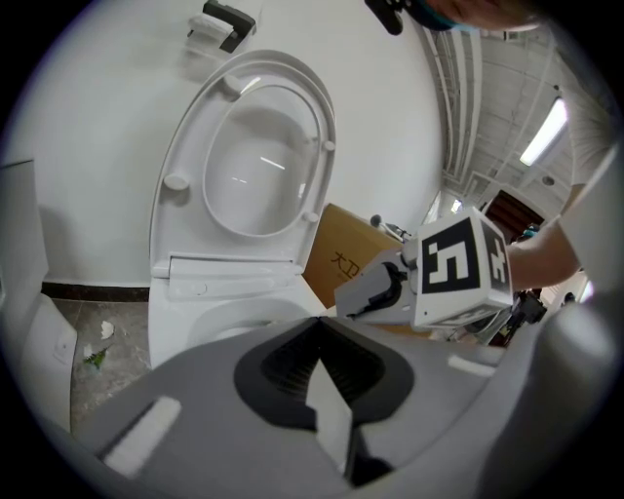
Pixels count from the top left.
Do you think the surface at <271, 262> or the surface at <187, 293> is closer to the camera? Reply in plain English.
Weighing the surface at <271, 262> against the surface at <187, 293> for camera distance, the nearer is the surface at <187, 293>.
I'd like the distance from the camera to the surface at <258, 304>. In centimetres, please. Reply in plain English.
The surface at <258, 304> has a depth from the camera of 31.4 centimetres.
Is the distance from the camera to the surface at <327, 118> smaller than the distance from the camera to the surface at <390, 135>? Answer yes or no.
Yes
